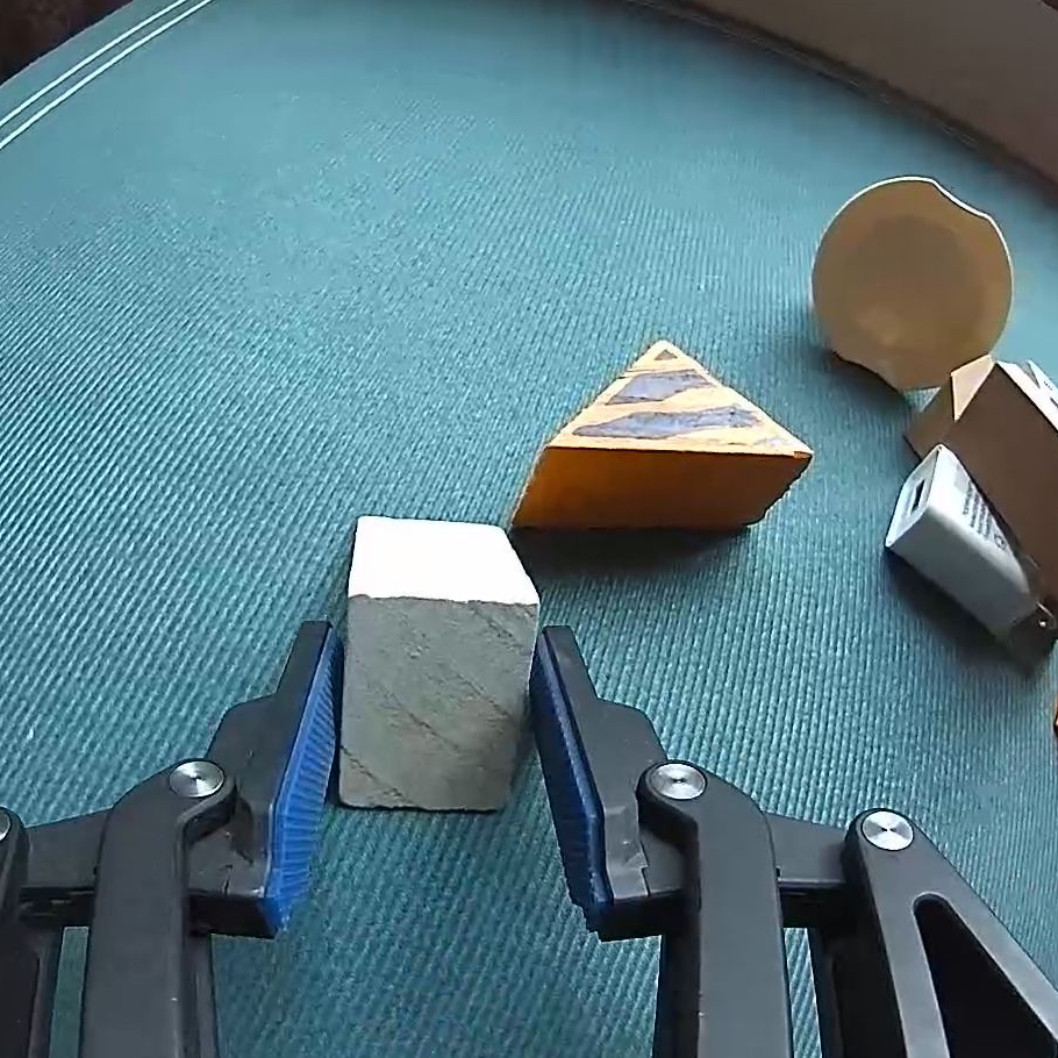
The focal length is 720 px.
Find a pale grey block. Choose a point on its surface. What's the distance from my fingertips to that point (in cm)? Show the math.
Where the fingertips would meet: at (428, 644), depth ≈ 13.1 cm
Pale grey block: at (440, 669), depth ≈ 10.7 cm
Ahead = object depth − fingertip depth = 10.7 − 13.1 = -2.4 cm
Right of the fingertips ≈ 0.2 cm
Down from the fingertips ≈ -0.2 cm
Total distance = √(ahead² + right² + down²) = √((-2.4)² + 0.2² + (-0.2)²) = 2.4 cm
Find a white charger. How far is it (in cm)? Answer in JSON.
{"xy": [960, 541], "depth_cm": 13.6}
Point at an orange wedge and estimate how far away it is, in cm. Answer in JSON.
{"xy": [664, 448], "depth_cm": 12.8}
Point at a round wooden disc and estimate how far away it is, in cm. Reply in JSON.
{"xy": [912, 279], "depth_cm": 17.3}
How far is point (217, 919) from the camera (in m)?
0.063
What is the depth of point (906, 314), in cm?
17.8
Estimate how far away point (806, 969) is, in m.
0.101
